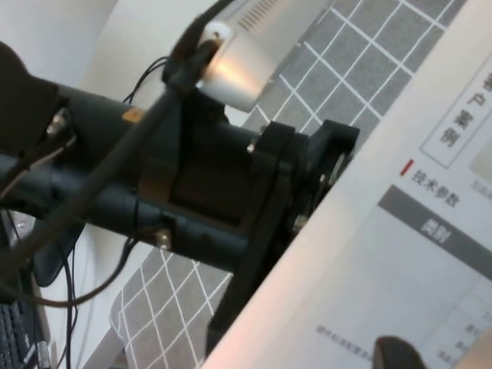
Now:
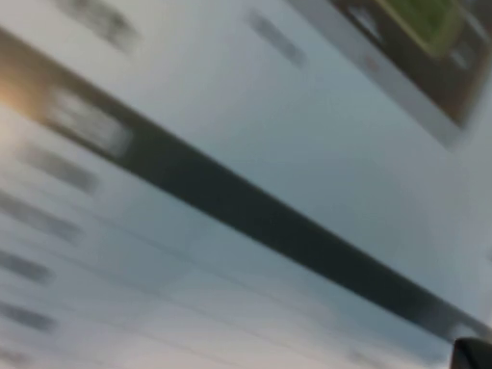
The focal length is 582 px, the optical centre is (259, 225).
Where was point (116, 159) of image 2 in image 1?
moved
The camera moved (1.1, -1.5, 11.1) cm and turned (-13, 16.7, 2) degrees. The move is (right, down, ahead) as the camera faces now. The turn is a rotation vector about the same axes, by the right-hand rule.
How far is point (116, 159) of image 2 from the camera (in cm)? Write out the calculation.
Match in image 1: it moved, so can't triangulate
Depth ≈ 11.0 cm
